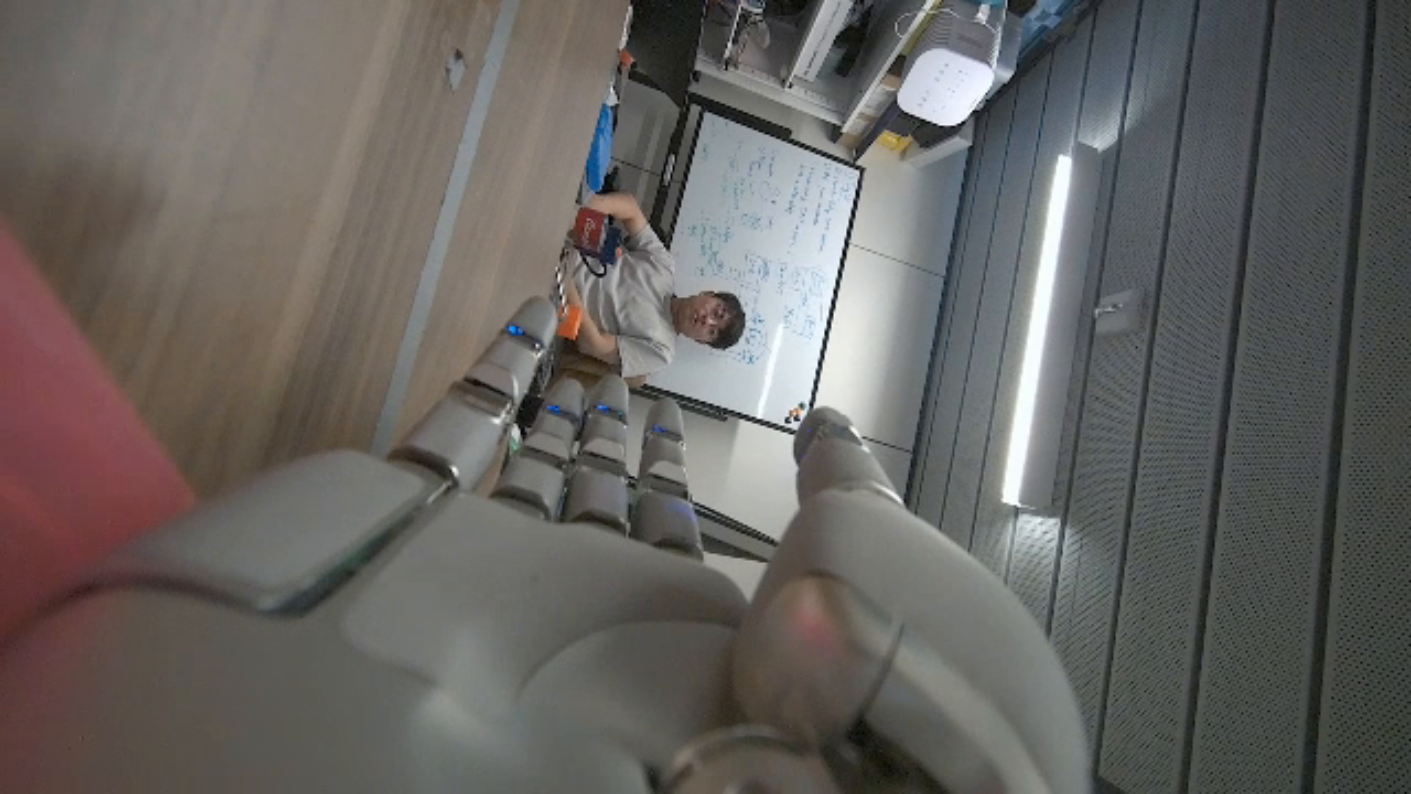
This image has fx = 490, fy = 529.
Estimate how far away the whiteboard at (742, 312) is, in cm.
206.1
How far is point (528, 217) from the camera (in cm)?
37.2
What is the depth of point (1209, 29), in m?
1.505
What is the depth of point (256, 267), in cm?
14.2
